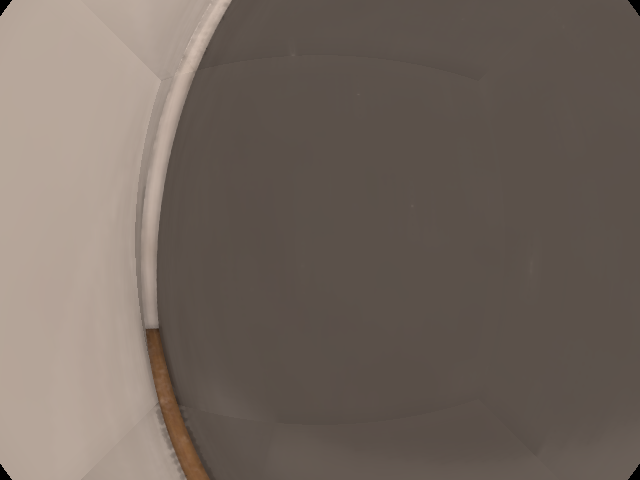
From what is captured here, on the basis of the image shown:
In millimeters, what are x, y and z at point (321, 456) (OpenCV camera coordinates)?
(1, 126, 96)

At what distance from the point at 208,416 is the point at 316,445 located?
332 mm

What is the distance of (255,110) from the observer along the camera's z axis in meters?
0.175

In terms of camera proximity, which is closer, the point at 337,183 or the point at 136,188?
the point at 337,183

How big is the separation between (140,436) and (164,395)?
1229 millimetres

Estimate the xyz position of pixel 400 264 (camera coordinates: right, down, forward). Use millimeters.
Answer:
(27, 8, 76)

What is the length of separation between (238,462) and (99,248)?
0.325 meters

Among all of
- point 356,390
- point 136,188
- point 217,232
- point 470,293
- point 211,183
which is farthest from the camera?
point 136,188

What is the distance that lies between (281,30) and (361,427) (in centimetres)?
30.4

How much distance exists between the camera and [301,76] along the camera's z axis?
0.128 meters

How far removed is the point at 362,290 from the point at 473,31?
0.112m

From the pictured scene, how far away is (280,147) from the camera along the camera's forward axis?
13.8cm

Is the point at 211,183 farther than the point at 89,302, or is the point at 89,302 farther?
the point at 211,183

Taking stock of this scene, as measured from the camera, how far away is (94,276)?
0.246ft

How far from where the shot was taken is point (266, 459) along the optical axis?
0.145 meters

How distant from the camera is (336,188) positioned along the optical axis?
0.100m

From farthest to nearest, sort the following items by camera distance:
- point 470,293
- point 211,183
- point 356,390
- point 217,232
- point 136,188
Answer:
1. point 136,188
2. point 211,183
3. point 217,232
4. point 356,390
5. point 470,293

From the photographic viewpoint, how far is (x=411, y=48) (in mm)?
70

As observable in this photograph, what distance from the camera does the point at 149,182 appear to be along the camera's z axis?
0.951m

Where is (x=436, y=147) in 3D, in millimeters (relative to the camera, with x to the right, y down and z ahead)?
(38, -30, 67)

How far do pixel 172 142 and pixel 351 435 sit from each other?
4.210 feet

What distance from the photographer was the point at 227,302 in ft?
0.628

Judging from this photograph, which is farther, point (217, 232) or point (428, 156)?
point (217, 232)
